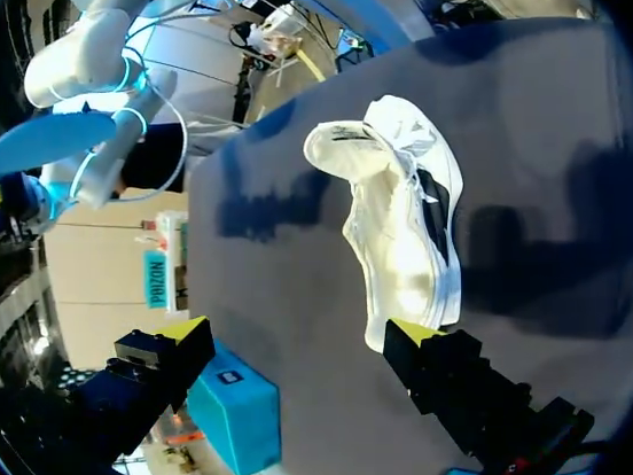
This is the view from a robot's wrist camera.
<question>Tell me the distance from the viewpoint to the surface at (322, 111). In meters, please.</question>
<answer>0.398 m</answer>
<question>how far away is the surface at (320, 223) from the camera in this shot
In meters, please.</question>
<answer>0.401 m</answer>
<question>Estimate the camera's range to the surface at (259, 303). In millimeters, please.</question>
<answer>526 mm</answer>
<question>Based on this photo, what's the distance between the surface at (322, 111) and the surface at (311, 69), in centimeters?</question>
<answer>153.0 cm</answer>
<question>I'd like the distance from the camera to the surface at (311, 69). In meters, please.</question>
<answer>1.518 m</answer>
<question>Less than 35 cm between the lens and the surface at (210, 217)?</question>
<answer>no</answer>
